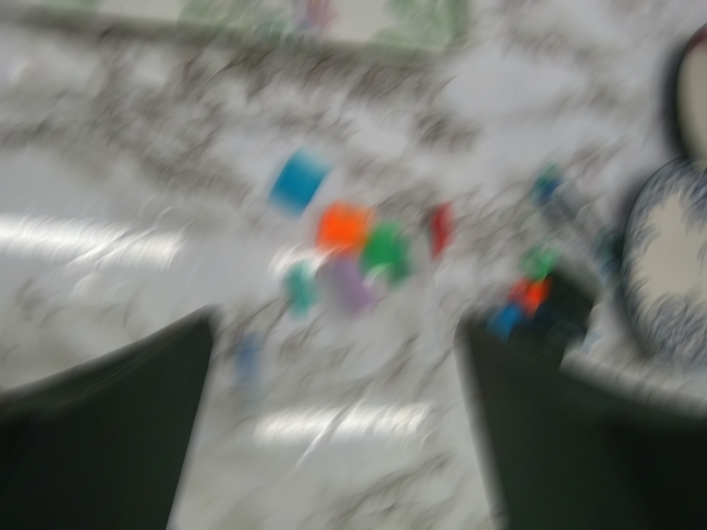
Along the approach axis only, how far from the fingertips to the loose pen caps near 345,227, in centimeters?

13.1cm

